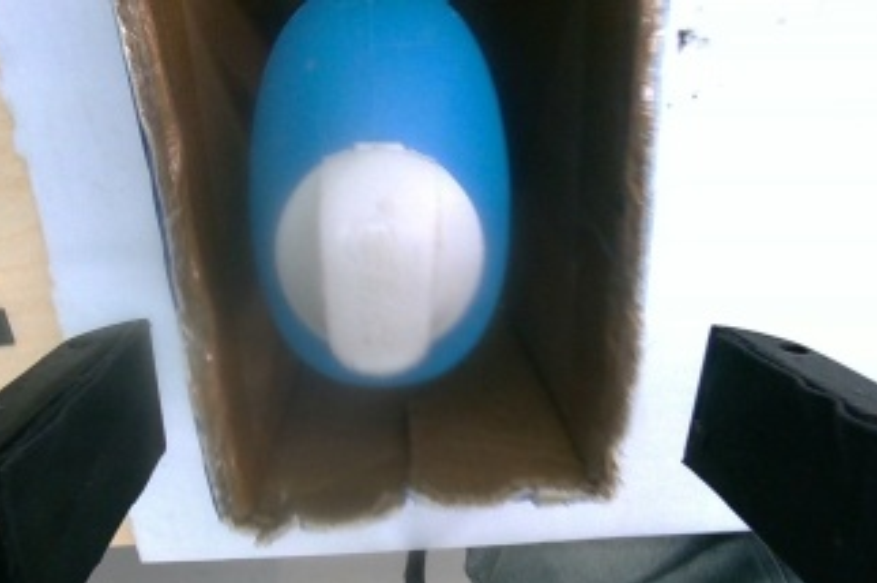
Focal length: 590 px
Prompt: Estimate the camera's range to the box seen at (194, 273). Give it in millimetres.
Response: Somewhere near 132 mm.

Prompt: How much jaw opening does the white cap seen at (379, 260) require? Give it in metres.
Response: Approximately 0.031 m.

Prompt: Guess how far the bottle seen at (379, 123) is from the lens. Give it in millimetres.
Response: Its depth is about 94 mm.

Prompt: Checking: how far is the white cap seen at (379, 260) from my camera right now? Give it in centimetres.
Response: About 8.7 cm from the camera.

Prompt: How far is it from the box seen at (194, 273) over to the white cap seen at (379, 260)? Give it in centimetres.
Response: 6.1 cm or so.

